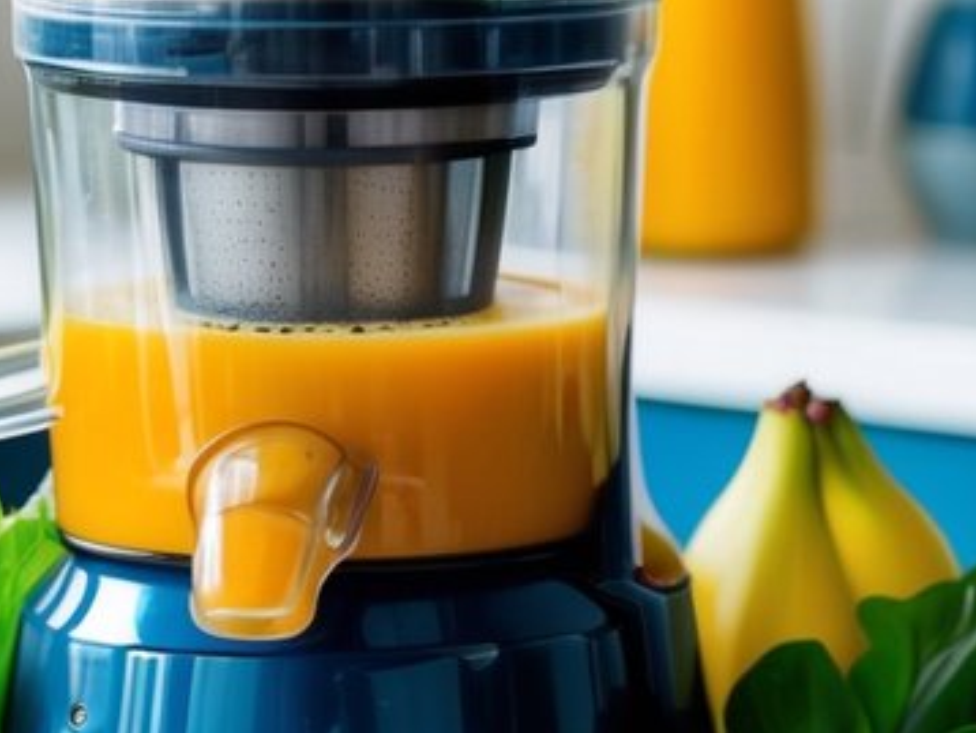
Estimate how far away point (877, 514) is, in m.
1.426
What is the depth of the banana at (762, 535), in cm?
142.0
